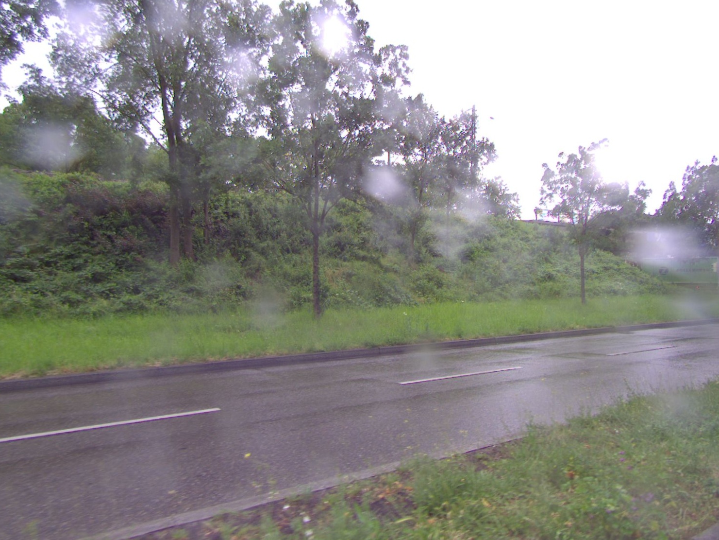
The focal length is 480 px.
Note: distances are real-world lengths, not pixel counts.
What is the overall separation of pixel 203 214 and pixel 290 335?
10.3m

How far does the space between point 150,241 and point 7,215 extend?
205 inches

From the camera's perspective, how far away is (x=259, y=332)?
12261mm

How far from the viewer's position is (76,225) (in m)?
17.5

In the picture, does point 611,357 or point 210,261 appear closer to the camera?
point 611,357

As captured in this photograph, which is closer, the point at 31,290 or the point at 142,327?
the point at 142,327

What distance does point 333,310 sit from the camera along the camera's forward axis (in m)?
16.7

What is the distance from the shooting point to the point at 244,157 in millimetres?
11355

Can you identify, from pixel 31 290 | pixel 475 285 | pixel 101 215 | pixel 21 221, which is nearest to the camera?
pixel 31 290

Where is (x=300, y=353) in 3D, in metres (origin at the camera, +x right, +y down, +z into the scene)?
(-1.27, 1.71, 10.13)

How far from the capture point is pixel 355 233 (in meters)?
25.4

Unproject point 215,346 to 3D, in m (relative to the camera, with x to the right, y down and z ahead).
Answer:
(-2.94, 1.51, 9.59)

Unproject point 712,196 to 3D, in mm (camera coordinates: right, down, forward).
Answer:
(21695, -4332, 31265)

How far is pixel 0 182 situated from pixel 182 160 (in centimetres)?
756

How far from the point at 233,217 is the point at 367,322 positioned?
405 inches

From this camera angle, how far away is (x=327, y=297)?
18.4 metres

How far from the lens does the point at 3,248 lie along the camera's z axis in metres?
15.9

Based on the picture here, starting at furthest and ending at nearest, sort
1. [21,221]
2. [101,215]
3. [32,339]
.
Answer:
[101,215], [21,221], [32,339]

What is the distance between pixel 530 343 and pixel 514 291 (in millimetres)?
9823

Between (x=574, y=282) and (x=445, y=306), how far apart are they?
15286 millimetres

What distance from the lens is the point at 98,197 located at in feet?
64.0

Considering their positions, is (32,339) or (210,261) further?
(210,261)

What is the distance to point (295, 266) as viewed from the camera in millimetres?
20353
